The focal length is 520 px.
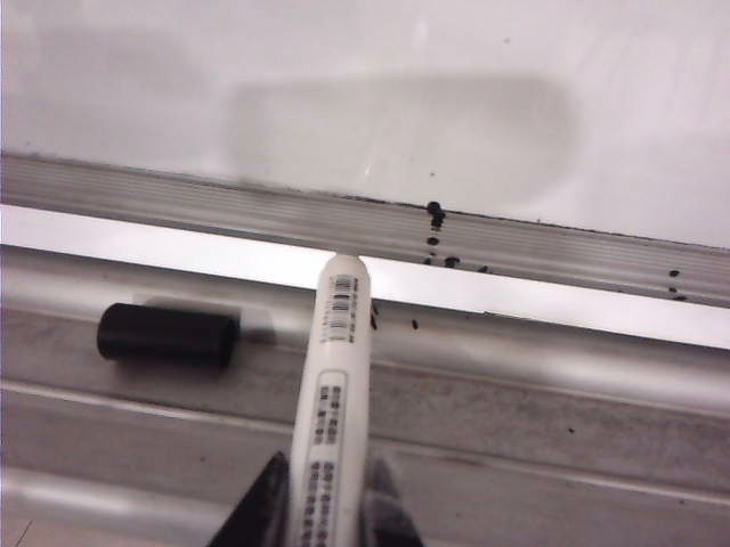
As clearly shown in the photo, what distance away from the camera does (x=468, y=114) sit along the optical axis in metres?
0.114

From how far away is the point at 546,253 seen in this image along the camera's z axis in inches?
5.33

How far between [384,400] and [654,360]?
7.7 cm

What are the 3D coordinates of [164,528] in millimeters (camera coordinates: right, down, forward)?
(-43, 54, 110)

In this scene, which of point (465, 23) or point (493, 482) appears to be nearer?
point (465, 23)

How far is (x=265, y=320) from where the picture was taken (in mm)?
147

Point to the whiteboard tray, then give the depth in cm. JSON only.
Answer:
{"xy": [513, 399], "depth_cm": 13.9}

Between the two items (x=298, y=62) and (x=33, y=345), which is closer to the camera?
(x=298, y=62)

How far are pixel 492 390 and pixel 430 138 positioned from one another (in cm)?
6.9

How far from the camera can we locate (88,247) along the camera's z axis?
0.501 ft

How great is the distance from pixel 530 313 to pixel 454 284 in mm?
23

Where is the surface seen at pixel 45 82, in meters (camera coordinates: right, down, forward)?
(-0.077, -0.045, 0.123)

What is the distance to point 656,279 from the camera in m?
0.135

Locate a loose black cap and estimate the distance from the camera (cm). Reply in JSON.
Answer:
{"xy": [169, 334], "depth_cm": 13.5}

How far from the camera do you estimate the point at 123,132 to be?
130mm

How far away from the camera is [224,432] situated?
12.6 centimetres

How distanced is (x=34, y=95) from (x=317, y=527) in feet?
0.390

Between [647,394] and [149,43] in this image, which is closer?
[149,43]

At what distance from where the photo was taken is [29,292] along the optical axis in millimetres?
153

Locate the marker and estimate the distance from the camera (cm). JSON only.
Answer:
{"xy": [332, 388], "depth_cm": 10.7}
